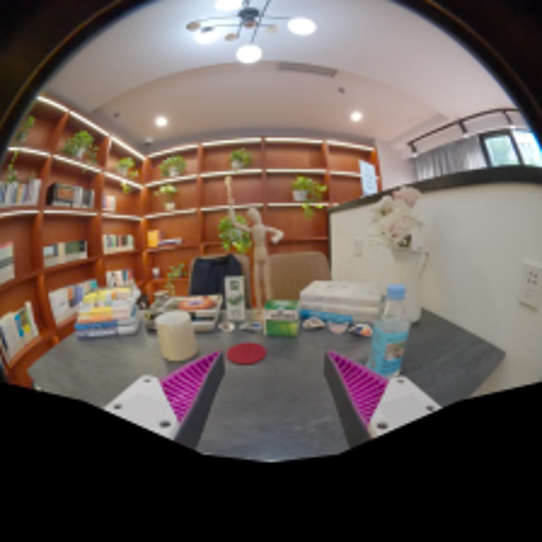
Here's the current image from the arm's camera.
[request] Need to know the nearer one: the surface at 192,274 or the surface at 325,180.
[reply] surface at 192,274
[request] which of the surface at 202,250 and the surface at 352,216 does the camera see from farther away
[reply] surface at 202,250
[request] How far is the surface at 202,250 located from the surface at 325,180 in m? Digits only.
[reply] 1.77
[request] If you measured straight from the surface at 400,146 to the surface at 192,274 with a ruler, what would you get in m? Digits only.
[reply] 2.95
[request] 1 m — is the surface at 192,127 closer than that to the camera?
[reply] no
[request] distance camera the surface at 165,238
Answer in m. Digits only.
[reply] 2.50
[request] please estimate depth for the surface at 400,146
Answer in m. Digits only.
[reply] 2.10
